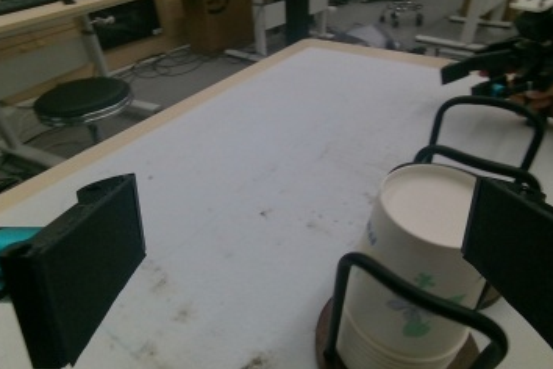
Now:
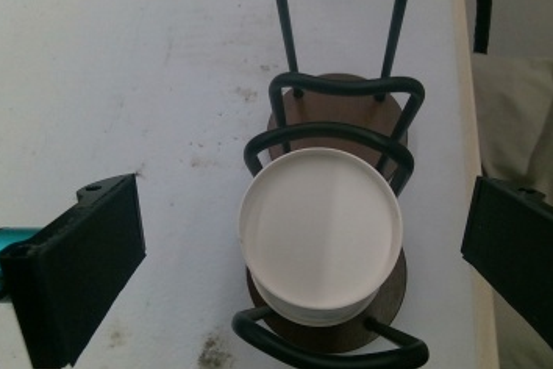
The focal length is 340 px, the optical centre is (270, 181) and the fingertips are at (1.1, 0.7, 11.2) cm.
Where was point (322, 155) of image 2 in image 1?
[435, 172]
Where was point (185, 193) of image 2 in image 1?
[292, 241]
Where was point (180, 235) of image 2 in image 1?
[274, 267]
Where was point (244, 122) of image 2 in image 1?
[362, 215]
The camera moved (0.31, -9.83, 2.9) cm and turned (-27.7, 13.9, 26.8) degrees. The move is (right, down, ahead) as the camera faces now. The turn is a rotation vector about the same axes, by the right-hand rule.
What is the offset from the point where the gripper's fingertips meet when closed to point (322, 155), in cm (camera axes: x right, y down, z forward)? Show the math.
Same point in image 1: (435, 172)
Lens distortion: small
With the camera's turn undone = (435, 172) rotated by (27.7, -13.9, -26.8) degrees = (300, -62)
Parallax in y = -62 − 155 = -217 px
Pixels from centre = -62 − 181 = -243 px
Depth = (focal length × move down − pixels from centre × move ahead) / parallax = (340 × (-9.83) − (-243) × 2.9) / (-217) = (-3342.2 − (-704.7)) / (-217) = -2637.5 / (-217) = 12.2 cm
Right of the camera = (x − centre x) × depth / focal length = (322 − 270) × 12.2 / 340 = 1.9 cm
Down from the camera = (y − centre y) × depth / focal length = (155 − 181) × 12.2 / 340 = -0.9 cm
Offset = (right, down, depth) − fingertips = (1.9, -0.9, 12.2) − (1.1, 0.7, 11.2) = (0.8, -1.6, 1.0) cm
If I closed now, would that point be between the fingertips? maybe
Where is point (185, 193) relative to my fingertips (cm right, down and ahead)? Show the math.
Same point in image 1: (292, 241)
Lens distortion: small
With the camera's turn undone = (292, 241) rotated by (27.7, -13.9, -26.8) degrees = (196, 81)
Parallax in y = 81 − 193 = -112 px
Pixels from centre = 81 − 181 = -100 px
Depth = (focal length × move down − pixels from centre × move ahead) / parallax = (340 × (-9.83) − (-100) × 2.9) / (-112) = (-3342.2 − (-290)) / (-112) = -3052.2 / (-112) = 27.3 cm
Right of the camera = (x − centre x) × depth / focal length = (185 − 270) × 27.3 / 340 = -6.8 cm
Down from the camera = (y − centre y) × depth / focal length = (193 − 181) × 27.3 / 340 = 1.0 cm
Offset = (right, down, depth) − fingertips = (-6.8, 1.0, 27.3) − (1.1, 0.7, 11.2) = (-7.9, 0.3, 16.1) cm
If I closed now, would that point be between the fingertips? no
